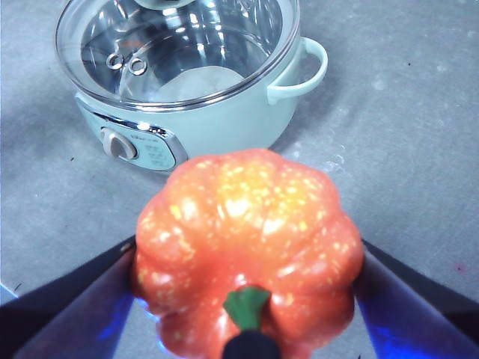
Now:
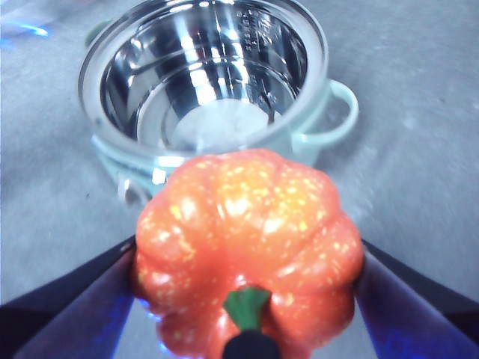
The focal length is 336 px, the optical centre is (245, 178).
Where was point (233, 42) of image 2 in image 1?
[211, 9]
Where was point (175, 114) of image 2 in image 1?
[156, 78]
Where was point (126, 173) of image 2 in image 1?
[111, 126]
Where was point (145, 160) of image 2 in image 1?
[130, 111]
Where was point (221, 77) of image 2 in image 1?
[199, 42]
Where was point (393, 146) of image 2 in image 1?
[363, 107]
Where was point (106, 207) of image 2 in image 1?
[91, 169]
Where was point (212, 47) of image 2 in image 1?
[191, 13]
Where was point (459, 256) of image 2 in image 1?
[422, 201]
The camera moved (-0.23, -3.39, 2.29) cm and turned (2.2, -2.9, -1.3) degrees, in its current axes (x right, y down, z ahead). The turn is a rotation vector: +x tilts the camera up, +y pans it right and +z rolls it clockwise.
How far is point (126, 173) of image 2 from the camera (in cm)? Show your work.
Same point in image 1: (111, 126)
Lens distortion: small
Corrected for the turn = (111, 126) rotated by (-2.2, 2.9, 1.3) degrees = (132, 137)
Disparity in y = 137 - 173 = -36 px
Pixels from centre = 137 - 178 = -41 px
Depth = (focal length · move down - pixels from centre · move ahead) / disparity = (336 · (-3.39) - (-41) · 2.29) / (-36) = (-1139.04 - (-93.89)) / (-36) = -1045.15 / (-36) = 29.0 cm
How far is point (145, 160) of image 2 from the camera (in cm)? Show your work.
Same point in image 1: (130, 111)
Lens distortion: small
Corrected for the turn = (130, 111) rotated by (-2.2, 2.9, 1.3) degrees = (151, 123)
Disparity in y = 123 - 160 = -37 px
Pixels from centre = 123 - 178 = -55 px
Depth = (focal length · move down - pixels from centre · move ahead) / disparity = (336 · (-3.39) - (-55) · 2.29) / (-37) = (-1139.04 - (-125.95)) / (-37) = -1013.09 / (-37) = 27.4 cm
